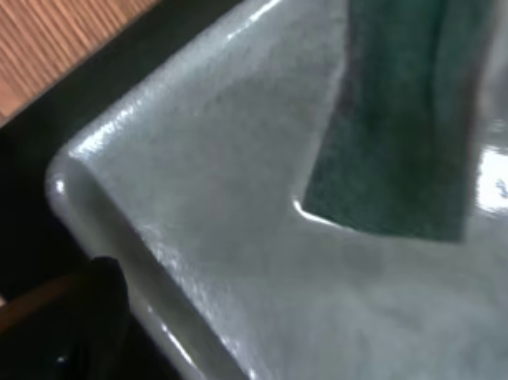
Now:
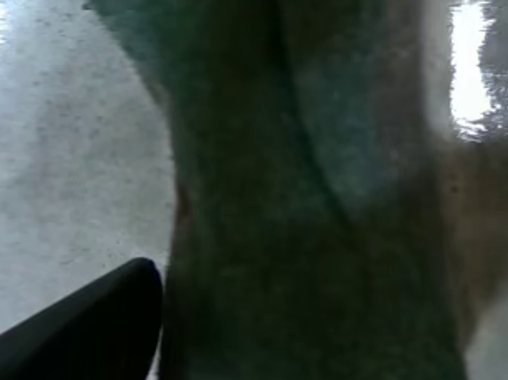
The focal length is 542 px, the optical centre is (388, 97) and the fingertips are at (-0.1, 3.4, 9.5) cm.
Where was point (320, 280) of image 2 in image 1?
[413, 147]
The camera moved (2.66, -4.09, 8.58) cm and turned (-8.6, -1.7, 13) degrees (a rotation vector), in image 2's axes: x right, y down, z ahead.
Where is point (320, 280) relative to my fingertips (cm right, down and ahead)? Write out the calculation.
Same point in image 1: (413, 147)
Lens distortion: small
Corrected for the turn = (413, 147) rotated by (8.6, 1.7, -13) degrees = (430, 57)
Disparity in y = 57 - 280 = -223 px
Pixels from centre = 57 - 97 = -40 px
Depth = (focal length * move down - pixels from centre * move ahead) / disparity = (542 * (-4.09) - (-40) * 8.58) / (-223) = (-2216.78 - (-343.2)) / (-223) = -1873.58 / (-223) = 8.4 cm
Right of the camera = (x - centre x) * depth / focal length = (320 - 388) * 8.4 / 542 = -1.1 cm
Down from the camera = (y - centre y) * depth / focal length = (280 - 97) * 8.4 / 542 = 2.8 cm
Offset = (right, down, depth) - fingertips = (-1.1, 2.8, 8.4) - (-0.1, 3.4, 9.5) = (-1.0, -0.6, -1.1) cm
Between the fingers? yes
